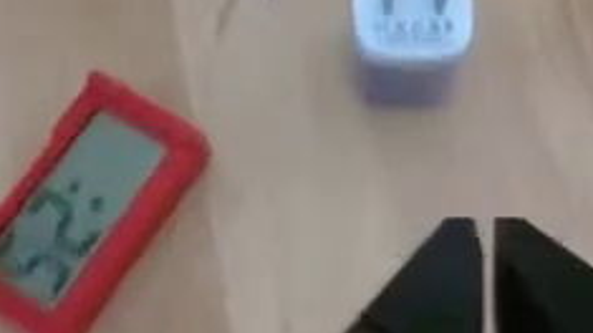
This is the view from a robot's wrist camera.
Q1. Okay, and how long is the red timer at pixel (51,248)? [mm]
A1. About 58 mm

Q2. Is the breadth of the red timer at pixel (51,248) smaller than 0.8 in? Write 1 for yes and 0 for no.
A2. 0

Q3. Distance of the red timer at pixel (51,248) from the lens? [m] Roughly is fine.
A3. About 0.19 m

